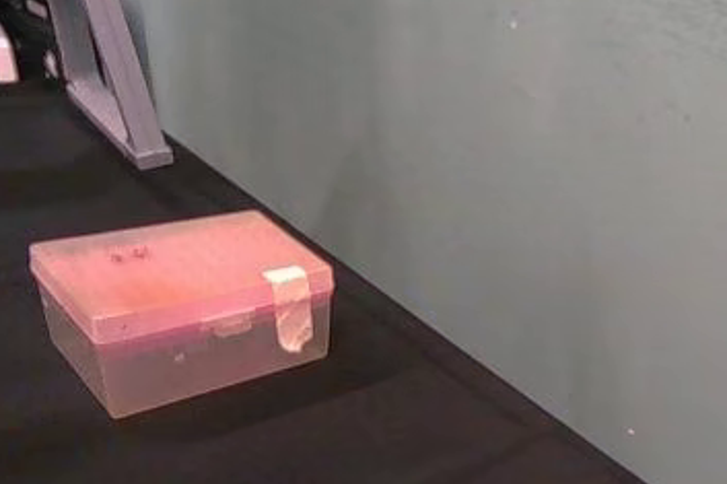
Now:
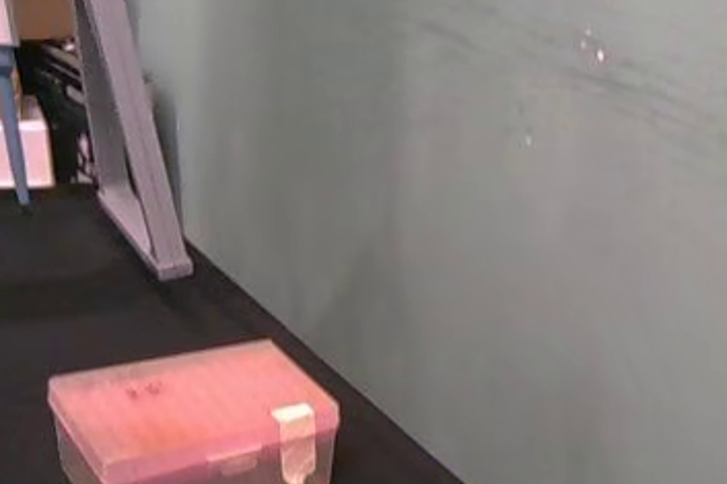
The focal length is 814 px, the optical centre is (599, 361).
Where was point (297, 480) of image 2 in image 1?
[295, 347]
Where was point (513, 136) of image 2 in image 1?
[497, 21]
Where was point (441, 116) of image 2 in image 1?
[421, 5]
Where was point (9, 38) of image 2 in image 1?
out of view
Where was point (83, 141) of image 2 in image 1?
[49, 56]
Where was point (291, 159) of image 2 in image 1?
[268, 64]
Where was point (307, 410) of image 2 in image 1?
[300, 273]
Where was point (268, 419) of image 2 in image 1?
[260, 280]
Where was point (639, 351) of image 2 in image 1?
[635, 238]
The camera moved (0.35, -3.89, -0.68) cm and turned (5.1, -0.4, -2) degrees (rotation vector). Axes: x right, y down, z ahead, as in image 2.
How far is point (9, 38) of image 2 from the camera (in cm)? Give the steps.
Match in image 1: out of view, so can't triangulate
Estimated depth ≈ 49.6 cm
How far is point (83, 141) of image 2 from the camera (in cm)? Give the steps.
Match in image 1: (49, 56)
Lens distortion: too large to triangulate
Estimated depth ≈ 143.5 cm
